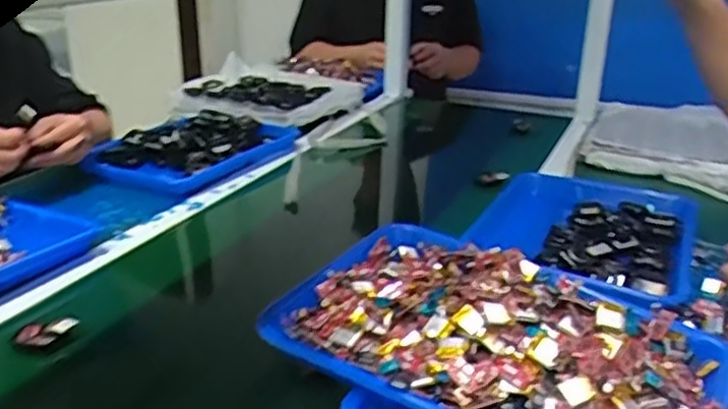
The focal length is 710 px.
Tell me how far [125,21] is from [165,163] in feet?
4.132

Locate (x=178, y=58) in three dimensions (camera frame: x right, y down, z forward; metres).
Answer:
(-0.582, -0.457, 2.231)

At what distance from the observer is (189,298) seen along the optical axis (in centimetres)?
253.5

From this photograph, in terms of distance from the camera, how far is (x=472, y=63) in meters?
2.025

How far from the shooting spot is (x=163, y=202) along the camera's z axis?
3.315 feet

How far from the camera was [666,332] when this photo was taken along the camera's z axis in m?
0.591

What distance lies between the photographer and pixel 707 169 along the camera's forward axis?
1159 millimetres

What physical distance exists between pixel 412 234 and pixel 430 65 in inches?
45.08

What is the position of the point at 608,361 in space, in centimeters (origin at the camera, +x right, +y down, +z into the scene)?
(17.1, 11.0, 49.8)

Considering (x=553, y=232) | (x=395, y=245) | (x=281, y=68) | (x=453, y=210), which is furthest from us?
(x=281, y=68)

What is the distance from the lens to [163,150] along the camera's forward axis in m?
1.164

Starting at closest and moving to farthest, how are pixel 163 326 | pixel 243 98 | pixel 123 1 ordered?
1. pixel 243 98
2. pixel 123 1
3. pixel 163 326

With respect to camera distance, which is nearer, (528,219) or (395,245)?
(395,245)

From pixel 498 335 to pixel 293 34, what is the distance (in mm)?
1627

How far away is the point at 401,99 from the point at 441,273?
1.098 m

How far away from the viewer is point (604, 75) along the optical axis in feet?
4.963

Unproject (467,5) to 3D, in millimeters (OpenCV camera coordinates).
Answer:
(269, -519, 1858)

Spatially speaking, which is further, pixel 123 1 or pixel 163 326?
pixel 163 326

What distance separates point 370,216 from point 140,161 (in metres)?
0.754

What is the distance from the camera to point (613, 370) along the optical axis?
1.613 feet

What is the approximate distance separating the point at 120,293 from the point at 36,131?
1513mm

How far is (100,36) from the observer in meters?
2.265

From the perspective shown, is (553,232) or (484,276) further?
(553,232)
